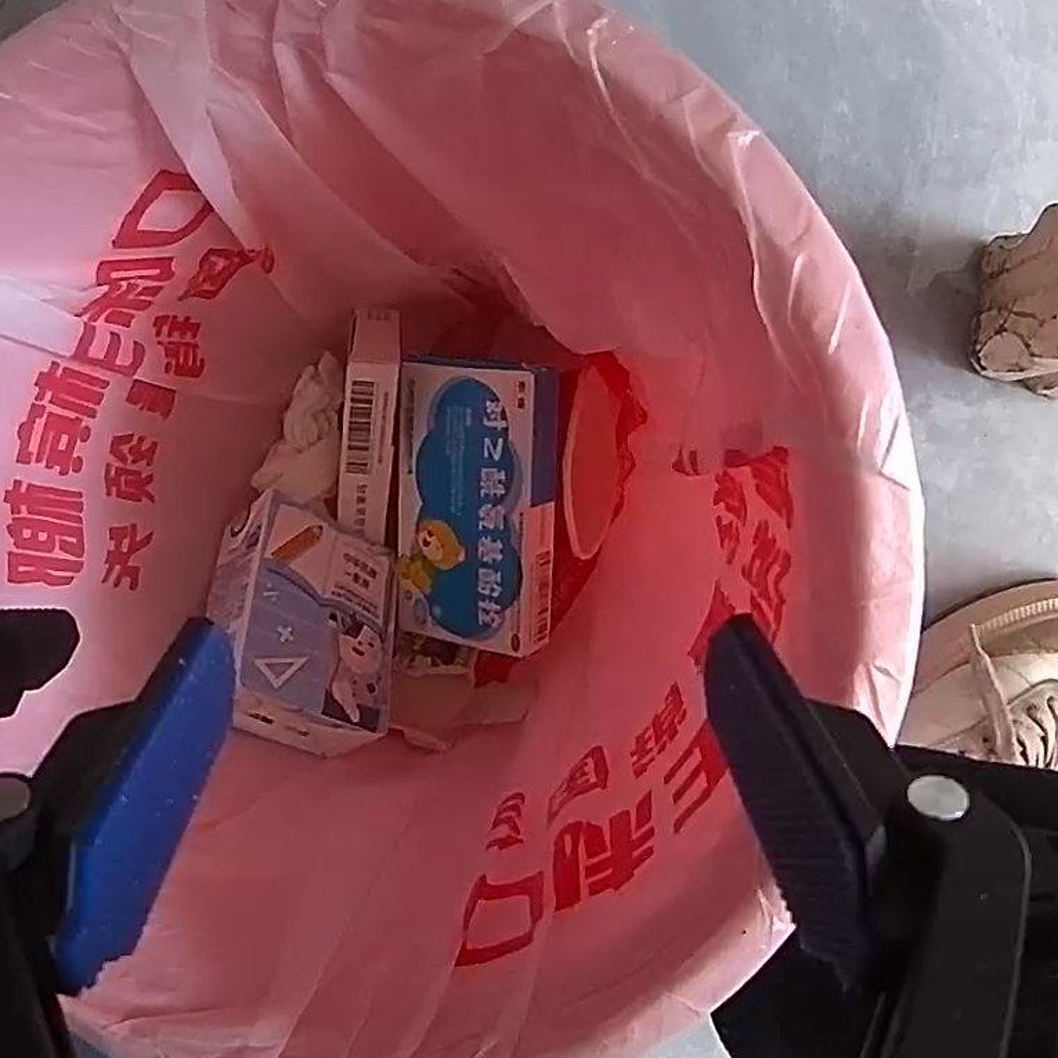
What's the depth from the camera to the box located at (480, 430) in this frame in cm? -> around 32.0 centimetres
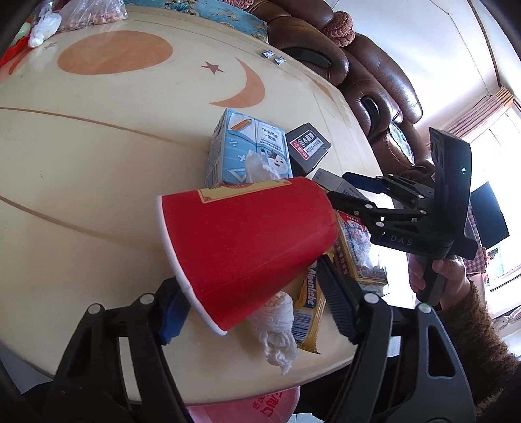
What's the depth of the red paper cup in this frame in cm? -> around 8.0 centimetres
